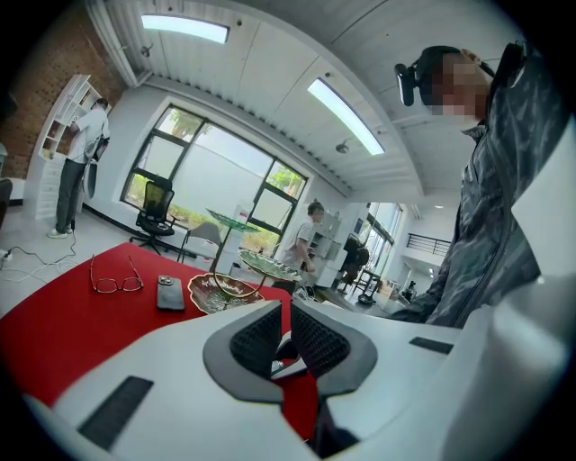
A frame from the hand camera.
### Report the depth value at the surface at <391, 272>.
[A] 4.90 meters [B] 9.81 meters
A

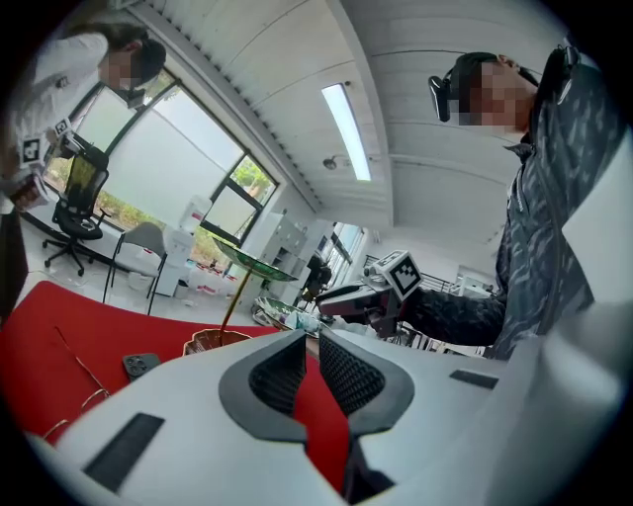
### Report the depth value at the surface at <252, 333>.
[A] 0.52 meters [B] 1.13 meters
A

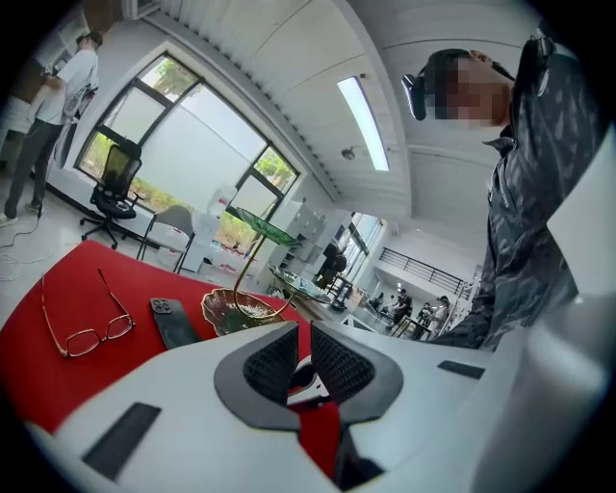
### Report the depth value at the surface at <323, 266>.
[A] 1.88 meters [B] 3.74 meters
B

